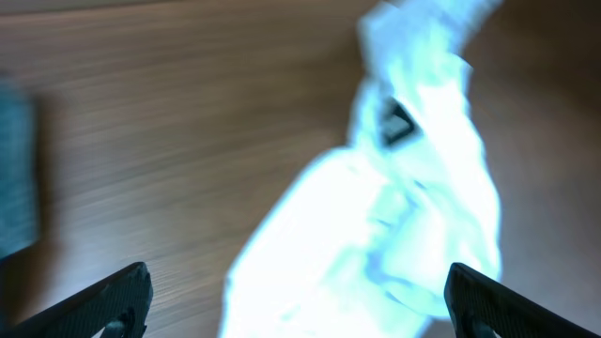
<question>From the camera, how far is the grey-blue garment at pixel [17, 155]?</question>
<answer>about 0.305m</answer>
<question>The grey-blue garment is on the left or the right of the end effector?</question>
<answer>left</answer>
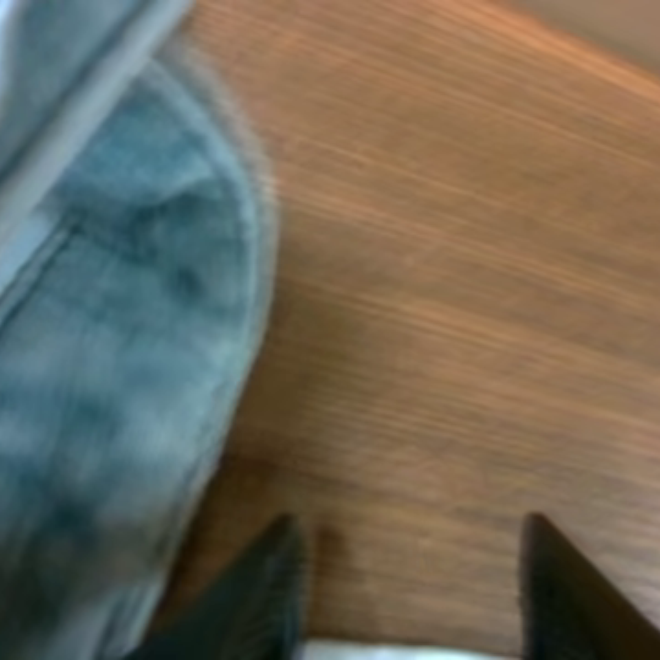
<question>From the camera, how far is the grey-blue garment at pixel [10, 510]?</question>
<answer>about 0.090m</answer>
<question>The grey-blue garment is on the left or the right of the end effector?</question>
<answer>left</answer>
